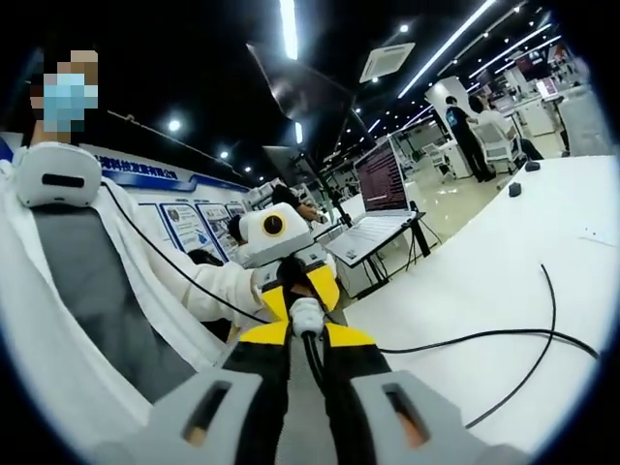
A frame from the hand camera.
Comparing pixel <285, 221> with pixel <369, 197>, the nearer to the camera is pixel <285, 221>.
Pixel <206, 245> lies at roughly 2.33 meters from the camera.
Pixel <150, 195> has a depth from the camera of 1.86 meters.
A straight line from pixel <150, 195> to pixel <469, 187> would be 4.60 meters long.
The distance separating pixel <407, 238> and pixel <369, 197> is roughly 1.33 meters.
From the viewpoint of this photo, pixel <407, 238> is 1.89 meters away.
